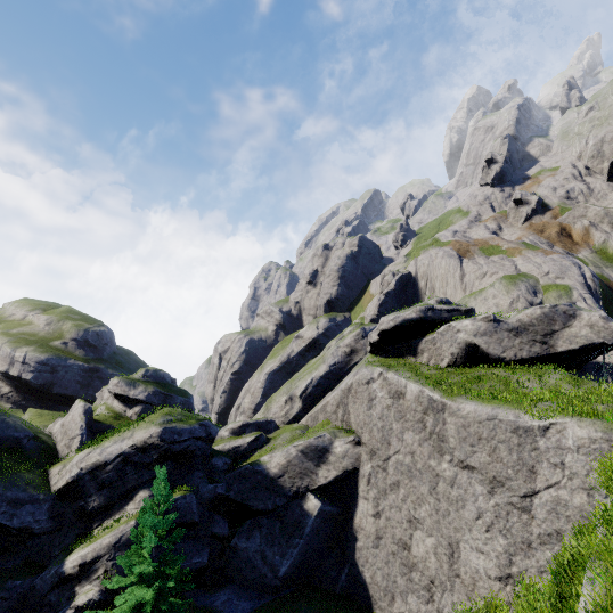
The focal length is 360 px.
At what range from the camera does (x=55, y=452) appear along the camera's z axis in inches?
1217

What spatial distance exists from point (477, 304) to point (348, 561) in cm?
2971

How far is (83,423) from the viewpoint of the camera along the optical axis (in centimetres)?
3110

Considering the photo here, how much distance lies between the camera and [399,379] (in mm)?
28352

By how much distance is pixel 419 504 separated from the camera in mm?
24496

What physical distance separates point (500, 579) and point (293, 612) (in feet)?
50.9

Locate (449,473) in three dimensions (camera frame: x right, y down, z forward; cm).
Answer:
(879, 1027, 2246)

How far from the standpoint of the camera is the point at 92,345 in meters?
55.9

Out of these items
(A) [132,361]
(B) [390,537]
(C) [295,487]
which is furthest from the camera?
(A) [132,361]

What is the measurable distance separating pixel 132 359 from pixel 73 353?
14.1m

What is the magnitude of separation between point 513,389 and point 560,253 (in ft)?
115

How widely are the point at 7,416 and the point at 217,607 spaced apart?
2223 centimetres

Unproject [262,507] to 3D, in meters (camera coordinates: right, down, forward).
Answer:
(-3.60, 16.59, 30.05)

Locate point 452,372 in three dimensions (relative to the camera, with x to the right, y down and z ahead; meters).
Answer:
(11.69, 5.25, 29.16)

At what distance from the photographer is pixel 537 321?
2955 cm

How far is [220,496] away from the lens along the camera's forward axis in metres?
28.6

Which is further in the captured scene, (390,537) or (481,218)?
(481,218)

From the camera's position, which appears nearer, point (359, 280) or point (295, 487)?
point (295, 487)

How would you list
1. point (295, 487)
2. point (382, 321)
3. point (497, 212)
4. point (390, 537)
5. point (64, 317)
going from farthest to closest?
point (497, 212)
point (64, 317)
point (382, 321)
point (295, 487)
point (390, 537)

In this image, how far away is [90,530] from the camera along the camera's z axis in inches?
1041

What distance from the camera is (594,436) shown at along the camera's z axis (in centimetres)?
1701

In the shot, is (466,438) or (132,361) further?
(132,361)

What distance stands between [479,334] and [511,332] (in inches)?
104
